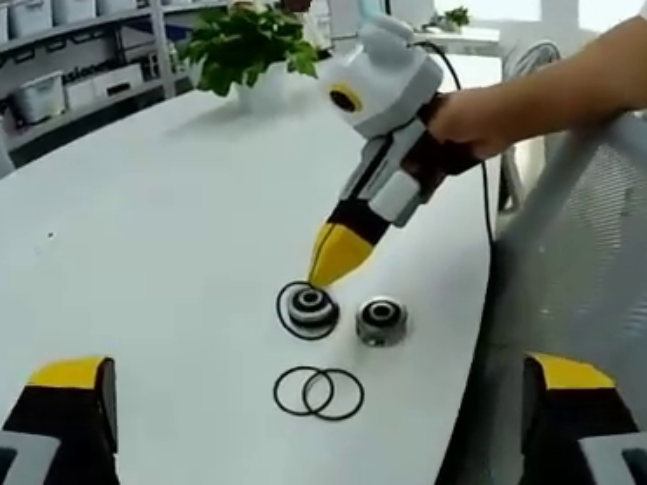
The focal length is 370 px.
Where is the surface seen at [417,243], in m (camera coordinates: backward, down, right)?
(-0.392, 0.002, 0.102)

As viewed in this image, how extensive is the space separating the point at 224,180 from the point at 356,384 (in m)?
0.42

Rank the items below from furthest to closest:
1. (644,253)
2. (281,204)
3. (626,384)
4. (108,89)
(108,89)
(281,204)
(644,253)
(626,384)

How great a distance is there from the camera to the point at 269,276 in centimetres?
37.1

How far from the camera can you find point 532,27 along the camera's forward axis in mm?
4020

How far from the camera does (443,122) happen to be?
24.1cm

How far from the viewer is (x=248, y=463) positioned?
0.21 metres

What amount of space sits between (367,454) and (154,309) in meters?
0.24

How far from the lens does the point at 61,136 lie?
206.8 cm

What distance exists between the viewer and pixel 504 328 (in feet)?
0.92

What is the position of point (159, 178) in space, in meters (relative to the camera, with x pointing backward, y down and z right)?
(-0.624, -0.110, -0.302)

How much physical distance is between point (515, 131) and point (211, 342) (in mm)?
306

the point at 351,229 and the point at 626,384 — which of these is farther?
the point at 351,229

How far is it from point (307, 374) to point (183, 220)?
307mm

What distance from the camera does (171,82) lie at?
7.833 ft

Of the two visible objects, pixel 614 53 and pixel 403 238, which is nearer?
pixel 614 53

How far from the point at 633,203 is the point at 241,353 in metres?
0.32

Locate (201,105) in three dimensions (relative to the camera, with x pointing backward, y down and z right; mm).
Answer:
(-1109, -441, -407)

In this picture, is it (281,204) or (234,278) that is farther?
(281,204)

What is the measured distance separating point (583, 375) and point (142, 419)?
27.9 cm

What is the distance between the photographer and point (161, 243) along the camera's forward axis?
0.44 m

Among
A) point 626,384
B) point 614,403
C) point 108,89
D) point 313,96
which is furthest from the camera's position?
point 108,89

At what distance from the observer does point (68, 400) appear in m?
0.07
